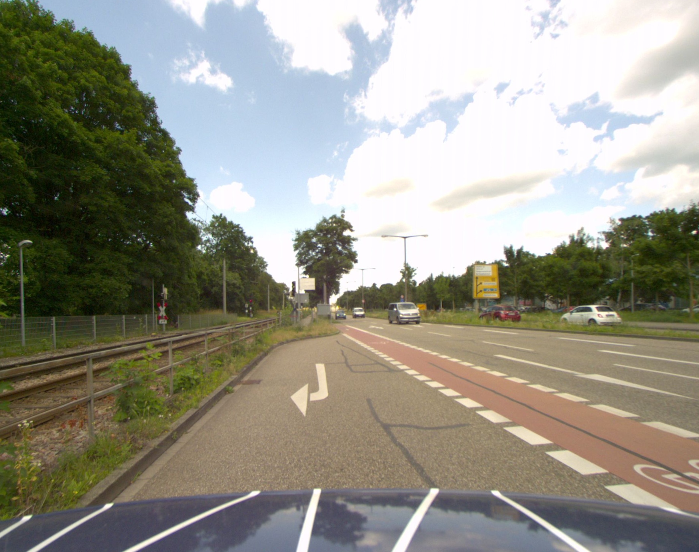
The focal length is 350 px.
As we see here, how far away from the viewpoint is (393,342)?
15967mm

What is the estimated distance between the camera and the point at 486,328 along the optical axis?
74.5 ft

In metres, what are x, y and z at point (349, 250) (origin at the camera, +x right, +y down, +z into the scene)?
(-0.16, -2.81, 39.96)

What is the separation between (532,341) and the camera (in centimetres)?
1468

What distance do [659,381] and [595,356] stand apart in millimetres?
3410

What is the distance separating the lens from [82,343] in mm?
14045

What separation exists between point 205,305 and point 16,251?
3945cm

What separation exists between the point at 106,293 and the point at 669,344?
2542cm

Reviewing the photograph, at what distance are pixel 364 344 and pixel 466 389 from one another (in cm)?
898

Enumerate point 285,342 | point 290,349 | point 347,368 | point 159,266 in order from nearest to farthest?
point 347,368 → point 290,349 → point 285,342 → point 159,266

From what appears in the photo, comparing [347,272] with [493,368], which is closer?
[493,368]

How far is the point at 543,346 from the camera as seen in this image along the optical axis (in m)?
13.2

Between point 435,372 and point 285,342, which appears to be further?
point 285,342

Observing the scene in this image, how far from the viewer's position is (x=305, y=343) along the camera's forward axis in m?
16.8

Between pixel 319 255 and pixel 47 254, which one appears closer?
pixel 47 254

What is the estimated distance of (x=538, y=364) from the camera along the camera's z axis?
940cm

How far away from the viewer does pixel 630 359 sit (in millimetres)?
9932

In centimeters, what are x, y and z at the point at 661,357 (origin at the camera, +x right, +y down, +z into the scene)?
(842, 227, 1007)

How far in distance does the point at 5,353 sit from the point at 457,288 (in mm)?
61952

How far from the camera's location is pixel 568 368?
8.84 metres

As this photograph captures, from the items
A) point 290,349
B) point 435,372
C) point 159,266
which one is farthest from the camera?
point 159,266

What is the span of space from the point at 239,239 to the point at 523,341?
58986 millimetres

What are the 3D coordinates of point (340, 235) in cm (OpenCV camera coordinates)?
(-129, -458, 4103)
